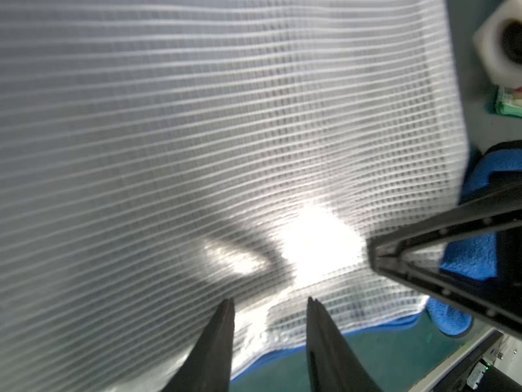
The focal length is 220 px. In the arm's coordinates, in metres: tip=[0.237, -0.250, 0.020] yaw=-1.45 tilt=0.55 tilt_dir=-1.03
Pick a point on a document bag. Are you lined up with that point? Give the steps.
Document bag: at (200, 136)
Going straight down, the gripper lands at: (263, 299)
Offset right in the picture ~ -0.024 m
Offset up in the picture ~ 0.071 m
Picture right, in the arm's axes = (cos(yaw), sin(yaw)) = (cos(-1.45), sin(-1.45)) = (0.121, -0.993)
Picture up, in the arm's axes = (-sin(yaw), cos(yaw)) = (0.993, 0.121)
Move = offset right * picture right + offset up * picture up = -0.024 * (0.121, -0.993) + 0.071 * (0.993, 0.121) = (0.068, 0.032) m
New position = tip + move = (0.237, -0.250) + (0.068, 0.032) = (0.305, -0.218) m
Length of the move = sqrt(0.068**2 + 0.032**2) = 0.075 m
Lined up (within 0.02 m)? 0.075 >= 0.02, so no
